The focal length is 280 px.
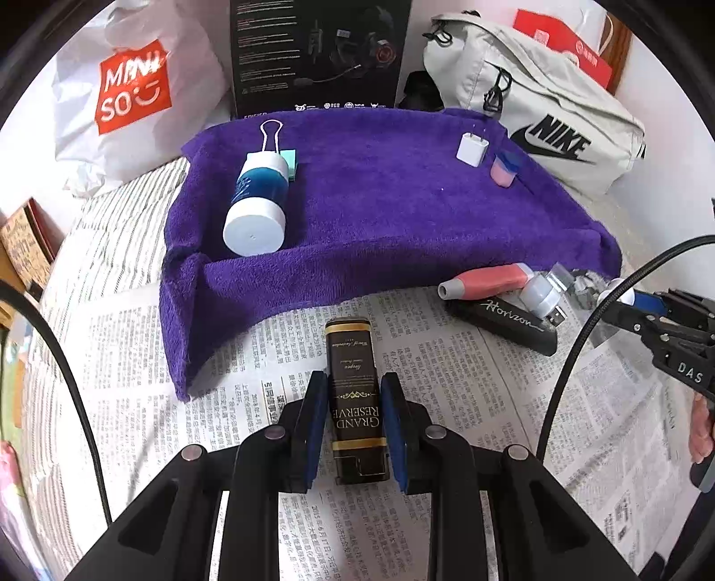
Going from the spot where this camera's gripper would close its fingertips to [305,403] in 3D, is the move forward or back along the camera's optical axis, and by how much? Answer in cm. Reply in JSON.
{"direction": "back", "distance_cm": 3.9}

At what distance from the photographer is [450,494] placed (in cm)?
5.0

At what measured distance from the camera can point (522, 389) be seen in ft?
0.42

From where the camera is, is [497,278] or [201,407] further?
[497,278]

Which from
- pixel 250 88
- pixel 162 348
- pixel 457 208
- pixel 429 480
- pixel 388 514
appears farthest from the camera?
pixel 250 88

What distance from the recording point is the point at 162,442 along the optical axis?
10.0 cm

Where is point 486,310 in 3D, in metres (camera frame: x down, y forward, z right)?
(0.000, 0.140, 0.074)

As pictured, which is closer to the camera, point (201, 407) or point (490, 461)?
point (490, 461)

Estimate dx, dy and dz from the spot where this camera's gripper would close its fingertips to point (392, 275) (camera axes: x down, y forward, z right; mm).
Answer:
(-53, 8, 20)

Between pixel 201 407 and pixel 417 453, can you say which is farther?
pixel 201 407

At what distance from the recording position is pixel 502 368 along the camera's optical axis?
135 millimetres

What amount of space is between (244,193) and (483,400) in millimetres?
173

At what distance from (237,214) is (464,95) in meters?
0.32

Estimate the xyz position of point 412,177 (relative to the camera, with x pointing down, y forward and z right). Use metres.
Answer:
(-0.115, 0.214, 0.052)

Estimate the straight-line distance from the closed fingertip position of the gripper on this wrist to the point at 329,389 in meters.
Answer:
0.02

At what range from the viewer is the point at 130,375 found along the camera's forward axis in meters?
0.11

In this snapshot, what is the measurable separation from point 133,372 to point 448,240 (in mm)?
186

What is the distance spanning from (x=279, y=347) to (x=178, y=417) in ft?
0.21

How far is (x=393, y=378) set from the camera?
0.359 feet

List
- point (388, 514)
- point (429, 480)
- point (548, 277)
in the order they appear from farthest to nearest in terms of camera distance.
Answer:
point (548, 277), point (388, 514), point (429, 480)

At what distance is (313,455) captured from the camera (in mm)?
73

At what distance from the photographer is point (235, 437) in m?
0.11

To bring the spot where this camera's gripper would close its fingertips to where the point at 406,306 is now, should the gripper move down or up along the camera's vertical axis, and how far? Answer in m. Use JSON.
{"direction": "up", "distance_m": 0.037}

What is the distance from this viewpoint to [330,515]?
93 millimetres

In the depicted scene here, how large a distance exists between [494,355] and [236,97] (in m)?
0.37

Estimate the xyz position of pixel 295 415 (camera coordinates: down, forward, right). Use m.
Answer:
(0.036, 0.088, -0.020)

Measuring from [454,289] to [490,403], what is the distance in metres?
0.06
